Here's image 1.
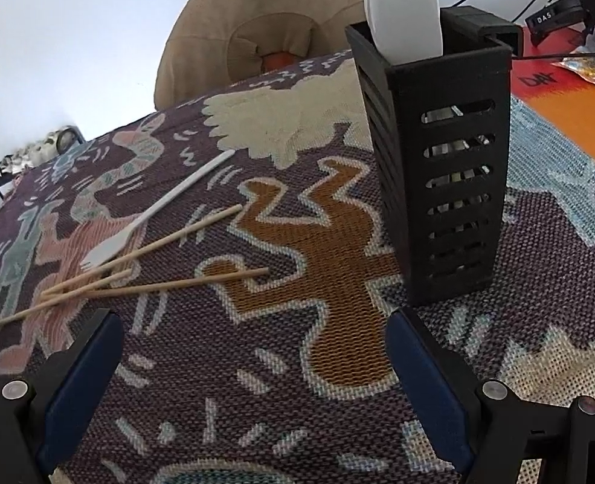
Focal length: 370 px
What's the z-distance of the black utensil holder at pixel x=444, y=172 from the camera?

~5.0 inches

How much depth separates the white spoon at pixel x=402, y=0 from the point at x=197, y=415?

~2.9 inches

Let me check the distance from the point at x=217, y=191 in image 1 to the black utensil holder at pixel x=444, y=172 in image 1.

~8.5 inches

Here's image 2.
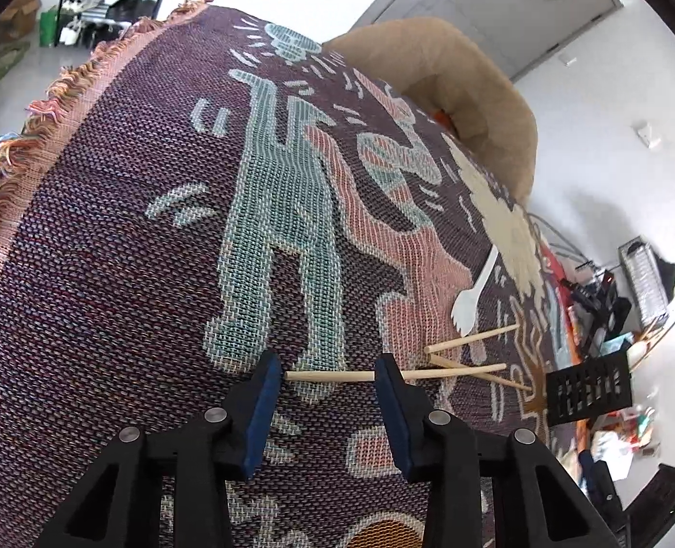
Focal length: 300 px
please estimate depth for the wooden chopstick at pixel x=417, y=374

~6.4 inches

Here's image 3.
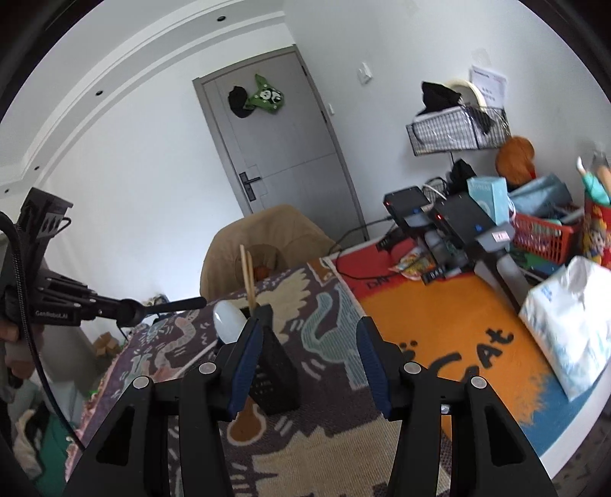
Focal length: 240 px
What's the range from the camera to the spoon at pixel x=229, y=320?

~7.9 inches

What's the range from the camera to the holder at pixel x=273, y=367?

~8.9 inches

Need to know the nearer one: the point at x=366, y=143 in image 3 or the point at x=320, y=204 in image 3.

The point at x=366, y=143 in image 3

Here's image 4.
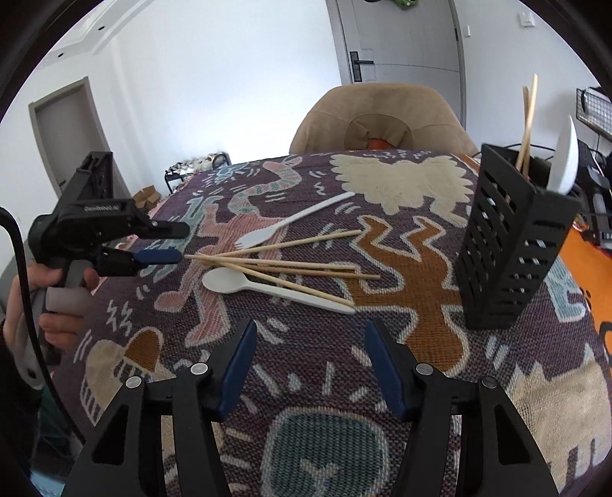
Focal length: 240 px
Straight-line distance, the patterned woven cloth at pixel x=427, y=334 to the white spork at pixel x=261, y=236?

~8.1 inches

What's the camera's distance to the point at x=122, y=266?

~8.2 inches

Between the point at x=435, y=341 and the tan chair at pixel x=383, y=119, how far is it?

~25.5 inches

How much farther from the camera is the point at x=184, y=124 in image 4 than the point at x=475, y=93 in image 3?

49.1 inches

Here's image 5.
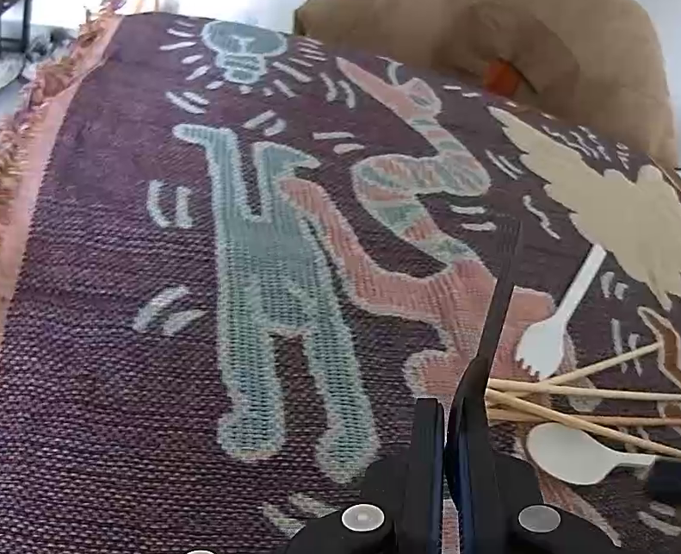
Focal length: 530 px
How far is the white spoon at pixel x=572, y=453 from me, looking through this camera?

~9.3 inches

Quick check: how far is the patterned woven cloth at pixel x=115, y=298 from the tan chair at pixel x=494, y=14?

~25.2 inches

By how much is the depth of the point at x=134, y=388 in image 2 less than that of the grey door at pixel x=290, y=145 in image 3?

60.0 inches

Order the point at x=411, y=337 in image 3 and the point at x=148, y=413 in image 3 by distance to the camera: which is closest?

The point at x=148, y=413 in image 3

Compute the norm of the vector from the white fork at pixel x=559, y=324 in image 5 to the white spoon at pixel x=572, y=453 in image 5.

~3.6 inches

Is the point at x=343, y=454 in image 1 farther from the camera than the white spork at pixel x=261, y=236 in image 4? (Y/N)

N

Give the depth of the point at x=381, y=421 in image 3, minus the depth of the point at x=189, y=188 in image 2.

2.6 inches

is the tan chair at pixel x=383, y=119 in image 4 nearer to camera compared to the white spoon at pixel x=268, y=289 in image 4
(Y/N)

N

